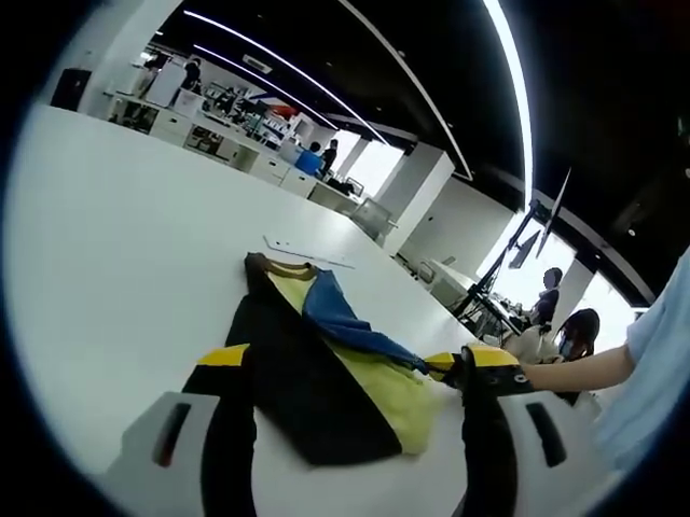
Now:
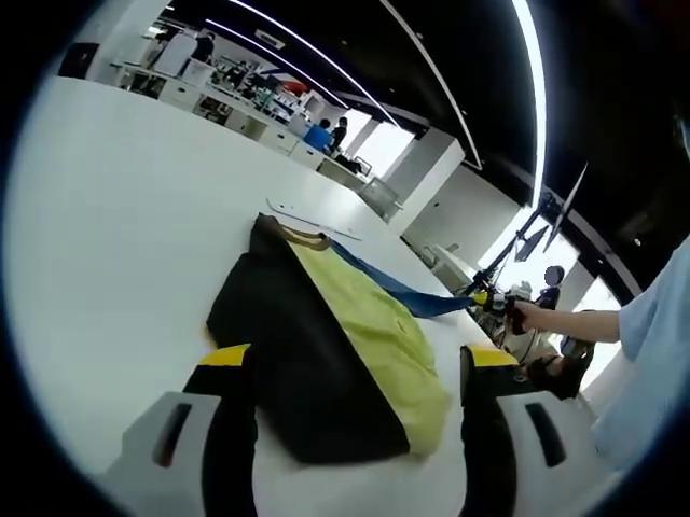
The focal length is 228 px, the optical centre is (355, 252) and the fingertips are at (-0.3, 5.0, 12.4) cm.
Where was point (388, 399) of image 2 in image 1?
[379, 407]
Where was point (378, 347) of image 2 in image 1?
[366, 364]
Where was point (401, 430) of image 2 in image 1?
[393, 435]
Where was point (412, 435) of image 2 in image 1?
[403, 439]
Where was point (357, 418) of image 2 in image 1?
[351, 423]
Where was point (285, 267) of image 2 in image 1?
[270, 301]
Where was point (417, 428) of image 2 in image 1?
[408, 433]
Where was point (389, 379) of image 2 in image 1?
[378, 391]
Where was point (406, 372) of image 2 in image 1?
[394, 384]
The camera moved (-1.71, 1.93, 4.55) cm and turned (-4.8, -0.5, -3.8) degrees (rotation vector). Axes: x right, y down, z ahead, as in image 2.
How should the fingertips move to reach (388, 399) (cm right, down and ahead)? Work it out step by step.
Same point in image 1: (379, 407)
Lens distortion: too large to triangulate
Depth by eye ~ 19.8 cm
Right of the camera ~ 3.4 cm
Down from the camera ~ 15.2 cm
Offset = (right, down, depth) - fingertips = (3.4, 15.2, 19.8) - (-0.3, 5.0, 12.4) = (3.7, 10.2, 7.4) cm
If I closed now, would that point be between the fingertips? no
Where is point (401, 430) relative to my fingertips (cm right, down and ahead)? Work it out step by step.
Same point in image 1: (393, 435)
Lens distortion: too large to triangulate
Depth by eye ~ 16.1 cm
Right of the camera ~ 4.3 cm
Down from the camera ~ 16.7 cm
Offset = (right, down, depth) - fingertips = (4.3, 16.7, 16.1) - (-0.3, 5.0, 12.4) = (4.6, 11.7, 3.7) cm
If I closed now, would that point be between the fingertips? no
